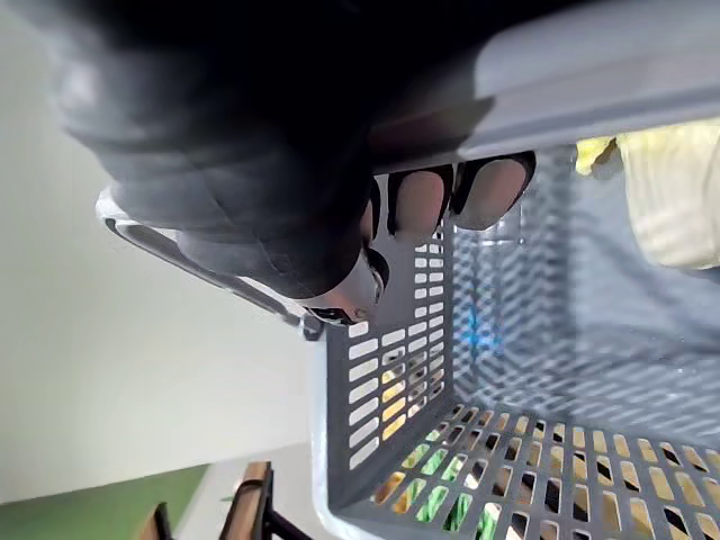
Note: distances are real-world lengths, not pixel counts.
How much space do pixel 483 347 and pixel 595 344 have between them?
88 millimetres

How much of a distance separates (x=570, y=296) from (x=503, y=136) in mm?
267

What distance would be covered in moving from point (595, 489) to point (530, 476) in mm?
39

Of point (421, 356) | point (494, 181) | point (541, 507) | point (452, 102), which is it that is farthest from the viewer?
point (421, 356)

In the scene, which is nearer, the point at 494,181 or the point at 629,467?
the point at 494,181

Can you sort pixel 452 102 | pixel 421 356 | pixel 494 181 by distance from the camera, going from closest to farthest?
pixel 452 102, pixel 494 181, pixel 421 356

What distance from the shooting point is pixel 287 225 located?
0.063m

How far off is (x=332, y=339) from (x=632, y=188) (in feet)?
0.721

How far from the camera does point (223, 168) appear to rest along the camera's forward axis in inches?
2.05

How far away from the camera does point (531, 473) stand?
0.767 feet

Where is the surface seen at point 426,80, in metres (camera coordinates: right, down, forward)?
(0.014, -0.037, 0.063)

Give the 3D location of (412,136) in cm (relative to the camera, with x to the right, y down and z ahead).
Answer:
(1.3, -3.0, 7.1)

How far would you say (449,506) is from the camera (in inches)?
8.15

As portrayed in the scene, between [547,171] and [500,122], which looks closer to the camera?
[500,122]

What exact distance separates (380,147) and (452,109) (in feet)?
0.052

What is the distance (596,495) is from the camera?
0.207 m

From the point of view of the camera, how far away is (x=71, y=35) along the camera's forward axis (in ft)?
0.119

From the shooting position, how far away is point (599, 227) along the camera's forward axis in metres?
0.270

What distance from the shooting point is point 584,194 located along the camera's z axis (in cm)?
27.6

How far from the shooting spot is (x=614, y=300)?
0.881 ft

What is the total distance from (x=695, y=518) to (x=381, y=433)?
183 mm

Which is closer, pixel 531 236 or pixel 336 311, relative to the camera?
pixel 336 311

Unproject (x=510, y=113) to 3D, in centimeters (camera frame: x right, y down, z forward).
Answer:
(3.0, -3.2, 6.5)
